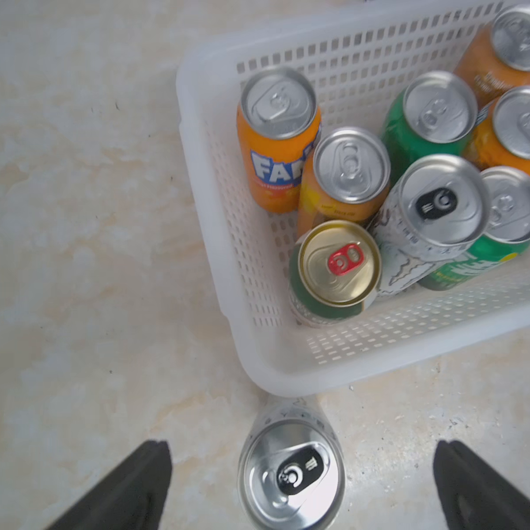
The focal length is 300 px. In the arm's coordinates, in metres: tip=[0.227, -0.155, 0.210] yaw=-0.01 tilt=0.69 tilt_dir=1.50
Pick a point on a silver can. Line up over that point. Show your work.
Silver can: pixel (290, 462)
Going straight down, the gripper lands at: (283, 398)
Offset right in the picture: about 0.002 m
Offset up in the picture: about -0.024 m
Picture right, in the arm's axes = (cos(yaw), sin(yaw)) = (cos(-0.01), sin(-0.01)) = (1.000, -0.010)
Picture up, in the arm's axes = (-sin(yaw), cos(yaw)) = (0.010, 1.000)
Move = offset right * picture right + offset up * picture up = 0.002 * (1.000, -0.010) + (-0.024) * (0.010, 1.000) = (0.002, -0.024) m
New position = tip + move = (0.227, -0.155) + (0.002, -0.024) = (0.229, -0.179) m
Length of the move = sqrt(0.002^2 + (-0.024)^2) = 0.024 m
Already lined up (within 0.02 m)? 0.024 >= 0.02, so no
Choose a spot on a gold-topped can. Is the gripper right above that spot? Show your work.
Gold-topped can: pixel (334, 262)
Going straight down, the gripper lands at: (283, 398)
Offset right in the picture: about 0.032 m
Offset up in the picture: about 0.077 m
Picture right, in the arm's axes = (cos(yaw), sin(yaw)) = (cos(-0.01), sin(-0.01)) = (1.000, -0.010)
Picture up, in the arm's axes = (-sin(yaw), cos(yaw)) = (0.010, 1.000)
Move = offset right * picture right + offset up * picture up = 0.032 * (1.000, -0.010) + 0.077 * (0.010, 1.000) = (0.033, 0.077) m
New position = tip + move = (0.227, -0.155) + (0.033, 0.077) = (0.260, -0.078) m
Length of the move = sqrt(0.033^2 + 0.077^2) = 0.084 m
Lined up (within 0.02 m)? 0.084 >= 0.02, so no
